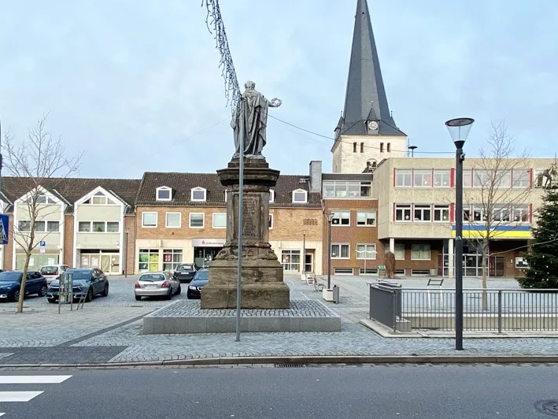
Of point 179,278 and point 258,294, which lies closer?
point 258,294

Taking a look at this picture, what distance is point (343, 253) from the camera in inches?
2038

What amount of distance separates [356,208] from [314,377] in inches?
1751

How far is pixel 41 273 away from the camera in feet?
109

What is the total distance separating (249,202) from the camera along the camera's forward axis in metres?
14.9

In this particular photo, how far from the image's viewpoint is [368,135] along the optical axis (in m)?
77.7

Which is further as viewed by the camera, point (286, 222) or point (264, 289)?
point (286, 222)

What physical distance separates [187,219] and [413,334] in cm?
4049

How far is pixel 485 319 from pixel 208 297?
6899 millimetres

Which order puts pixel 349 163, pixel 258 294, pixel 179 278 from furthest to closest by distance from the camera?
pixel 349 163, pixel 179 278, pixel 258 294

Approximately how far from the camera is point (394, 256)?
158 feet

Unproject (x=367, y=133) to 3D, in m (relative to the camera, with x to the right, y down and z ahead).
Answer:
(12.29, -10.59, 77.68)

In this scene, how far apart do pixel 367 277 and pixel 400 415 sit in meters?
41.7

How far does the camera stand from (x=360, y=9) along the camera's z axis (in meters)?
79.7

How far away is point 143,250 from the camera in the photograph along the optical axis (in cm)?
5075

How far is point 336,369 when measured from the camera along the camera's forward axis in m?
9.24

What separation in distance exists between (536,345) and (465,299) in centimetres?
285

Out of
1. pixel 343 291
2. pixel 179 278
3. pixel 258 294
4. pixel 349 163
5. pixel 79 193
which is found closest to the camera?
pixel 258 294

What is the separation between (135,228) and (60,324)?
3538 centimetres

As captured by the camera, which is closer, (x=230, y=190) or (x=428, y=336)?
(x=428, y=336)

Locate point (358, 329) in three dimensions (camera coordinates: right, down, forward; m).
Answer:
(1.95, 2.95, 13.68)

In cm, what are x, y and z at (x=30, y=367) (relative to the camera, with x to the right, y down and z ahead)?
(-420, 266, 950)

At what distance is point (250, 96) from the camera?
15.3m
